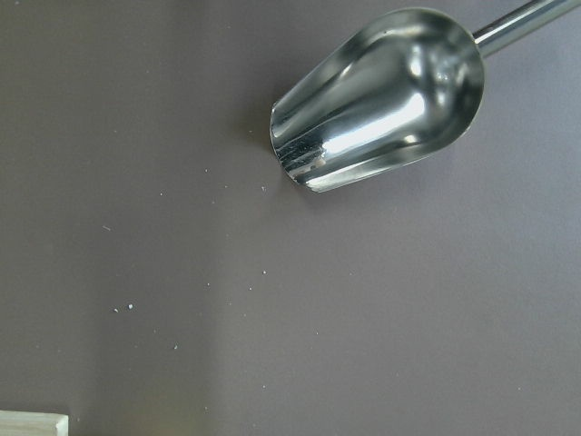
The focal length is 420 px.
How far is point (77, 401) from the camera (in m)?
0.315
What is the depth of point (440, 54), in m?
0.285
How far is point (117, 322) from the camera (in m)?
0.315
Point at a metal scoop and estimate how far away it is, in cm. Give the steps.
Position in the image: (396, 94)
Edges: (379, 17), (467, 129)
Size in the image = sqrt((467 - 379)^2 + (129 - 17)^2) = 142 px
Real size: about 9.5 cm
Distance = focal length * real size / size in the image = 420 * 9.5 / 142 = 28.1 cm
